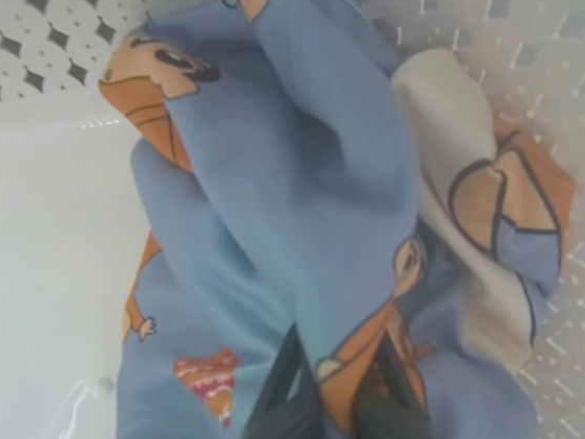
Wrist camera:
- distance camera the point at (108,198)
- Roughly 18 centimeters.
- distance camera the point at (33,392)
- Roughly 18 centimeters.
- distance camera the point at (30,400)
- Roughly 18 centimeters.
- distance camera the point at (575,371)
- Roughly 18 centimeters.
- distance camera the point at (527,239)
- Roughly 13 centimeters.
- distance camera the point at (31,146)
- Roughly 17 centimeters.
